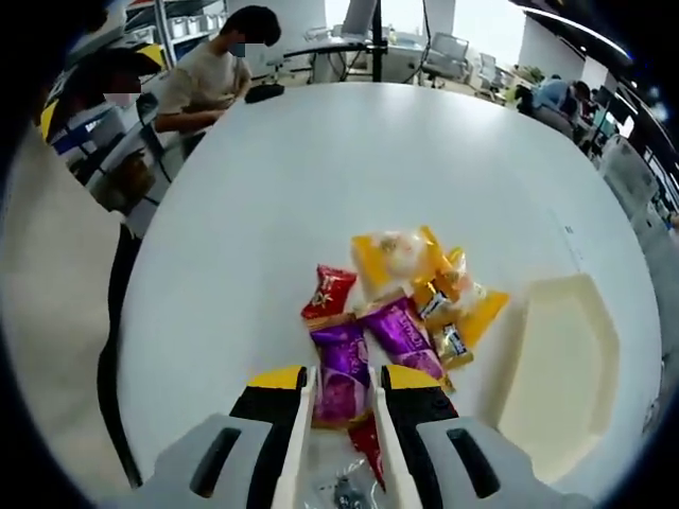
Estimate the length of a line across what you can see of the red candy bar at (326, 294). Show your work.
Physical span: about 2.3 cm
Edges: (315, 291), (345, 301)
Span in the image = sqrt((345 - 315)^2 + (301 - 291)^2) = 32 px
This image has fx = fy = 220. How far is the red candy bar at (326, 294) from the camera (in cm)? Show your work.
Depth = focal length * physical span / span in the image = 220 * 2.3 / 32 = 15.8 cm
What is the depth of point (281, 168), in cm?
24.7
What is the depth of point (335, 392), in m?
0.118
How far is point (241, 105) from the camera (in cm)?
39.6
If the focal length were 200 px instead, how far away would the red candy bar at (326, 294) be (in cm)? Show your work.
Depth = focal length * physical span / span in the image = 200 * 2.3 / 32 = 14.4 cm
